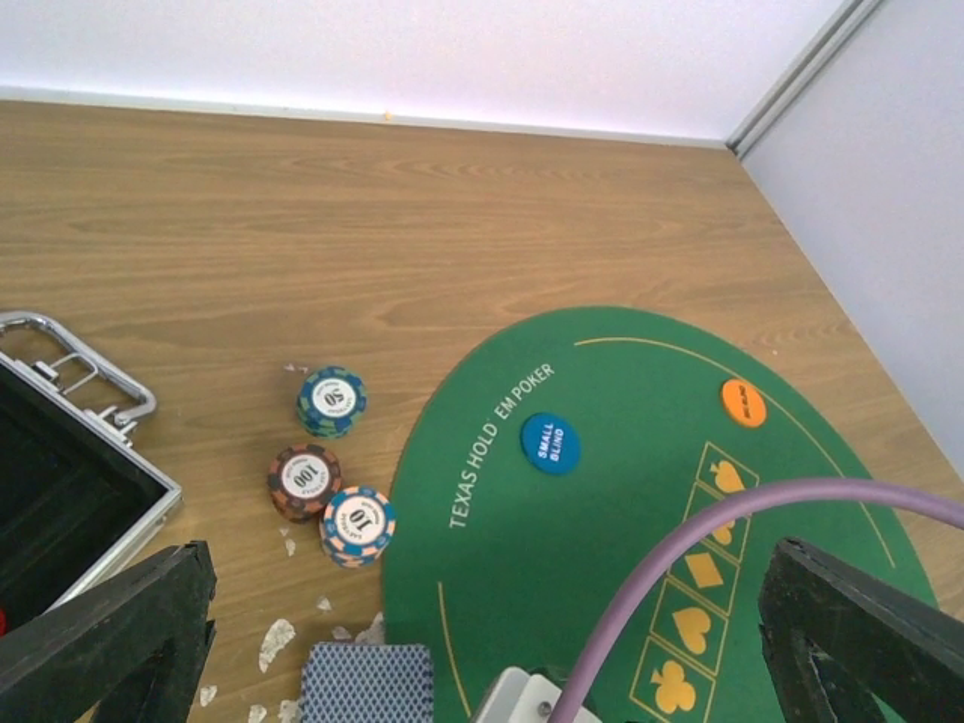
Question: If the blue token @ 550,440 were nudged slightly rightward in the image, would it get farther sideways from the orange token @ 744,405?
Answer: No.

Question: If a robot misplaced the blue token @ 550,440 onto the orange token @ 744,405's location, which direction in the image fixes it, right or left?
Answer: Left.

